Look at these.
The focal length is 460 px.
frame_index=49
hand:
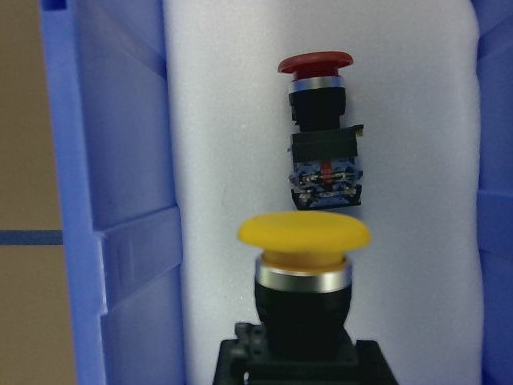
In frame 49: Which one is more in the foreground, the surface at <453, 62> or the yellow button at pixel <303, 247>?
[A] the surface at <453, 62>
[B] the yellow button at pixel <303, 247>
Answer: [B]
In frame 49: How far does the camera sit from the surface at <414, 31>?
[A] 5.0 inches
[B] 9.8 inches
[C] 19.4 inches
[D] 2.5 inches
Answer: [B]
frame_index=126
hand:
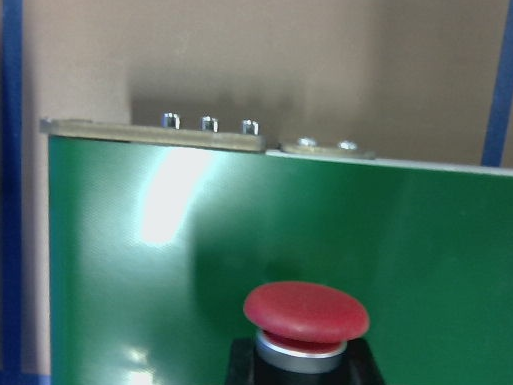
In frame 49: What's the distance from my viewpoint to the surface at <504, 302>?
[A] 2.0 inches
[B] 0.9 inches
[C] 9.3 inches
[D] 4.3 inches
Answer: [C]
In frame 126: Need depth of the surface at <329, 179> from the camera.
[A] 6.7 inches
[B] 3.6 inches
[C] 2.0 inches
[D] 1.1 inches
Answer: [A]
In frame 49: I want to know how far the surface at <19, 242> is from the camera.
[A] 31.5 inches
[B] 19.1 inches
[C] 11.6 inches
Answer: [C]
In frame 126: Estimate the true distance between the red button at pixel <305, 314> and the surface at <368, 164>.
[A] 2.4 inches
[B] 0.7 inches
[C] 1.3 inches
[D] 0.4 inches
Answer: [A]
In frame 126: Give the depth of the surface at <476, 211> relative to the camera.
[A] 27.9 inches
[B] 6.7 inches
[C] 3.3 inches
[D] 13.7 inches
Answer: [B]
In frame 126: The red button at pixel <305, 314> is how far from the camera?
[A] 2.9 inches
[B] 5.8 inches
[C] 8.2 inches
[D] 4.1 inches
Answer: [B]
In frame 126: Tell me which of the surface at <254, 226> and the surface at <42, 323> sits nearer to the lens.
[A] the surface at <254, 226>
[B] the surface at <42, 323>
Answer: [A]
